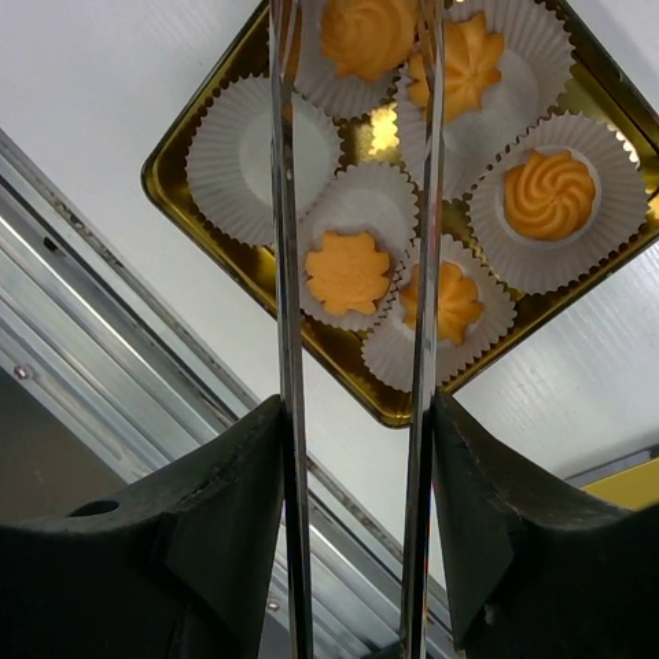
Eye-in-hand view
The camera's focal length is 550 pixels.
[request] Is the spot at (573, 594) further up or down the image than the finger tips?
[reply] Down.
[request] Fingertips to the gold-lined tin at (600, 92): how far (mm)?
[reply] Approx. 156 mm.
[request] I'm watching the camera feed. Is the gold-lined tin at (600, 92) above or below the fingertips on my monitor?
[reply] Above.
